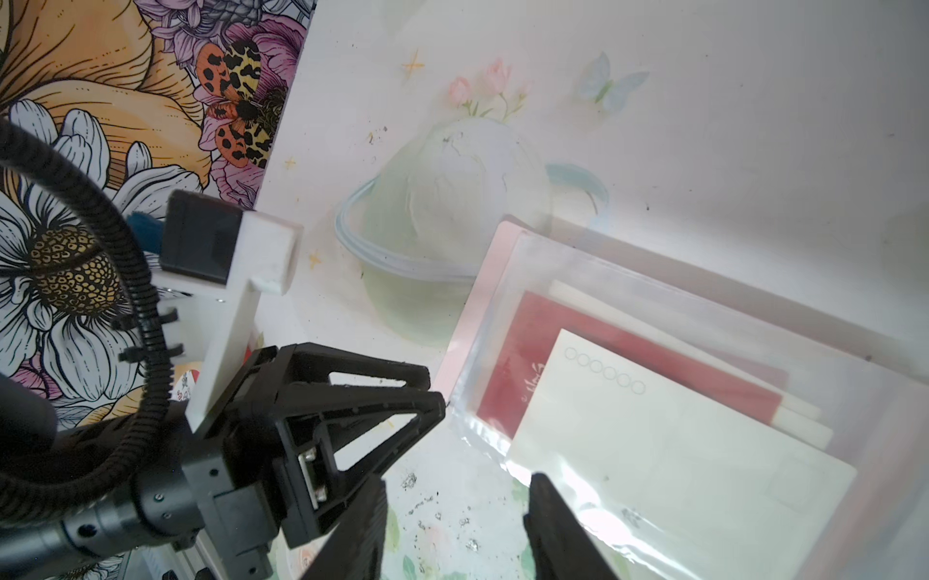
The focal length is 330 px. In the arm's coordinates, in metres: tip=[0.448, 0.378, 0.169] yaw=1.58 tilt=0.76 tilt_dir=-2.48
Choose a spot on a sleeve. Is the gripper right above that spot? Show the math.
Sleeve: pixel (482, 431)
Spot straight below the gripper: (562, 408)
Gap right in the picture ≈ -0.061 m
Gap up in the picture ≈ -0.022 m
Picture right, in the arm's axes = (cos(yaw), sin(yaw)) = (cos(1.58), sin(1.58)) = (-0.009, 1.000)
Picture up, in the arm's axes = (-sin(yaw), cos(yaw)) = (-1.000, -0.009)
Move = gap right × picture right + gap up × picture up = -0.061 × (-0.009, 1.000) + (-0.022) × (-1.000, -0.009) = (0.023, -0.061) m
Target = tip + move = (0.448, 0.378) + (0.023, -0.061) = (0.471, 0.317) m
Distance to move = √(0.023² + (-0.061)²) = 0.065 m
Lined up (within 0.02 m)? 0.065 ≥ 0.02, so no
